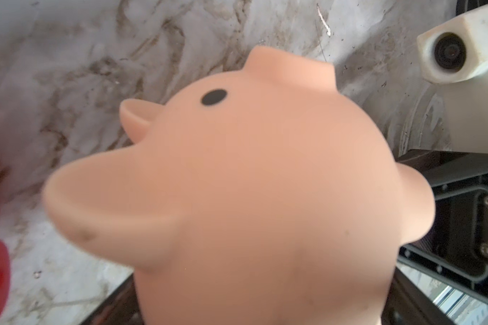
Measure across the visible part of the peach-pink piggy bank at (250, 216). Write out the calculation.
Real size ≈ 8.3 cm
Endpoints: (142, 312), (366, 115)
Size in pixels = sqrt((366 - 142)^2 + (312 - 115)^2) = 298 px
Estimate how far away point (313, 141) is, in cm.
6.2
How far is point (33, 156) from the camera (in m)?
0.11
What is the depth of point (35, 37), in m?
0.10
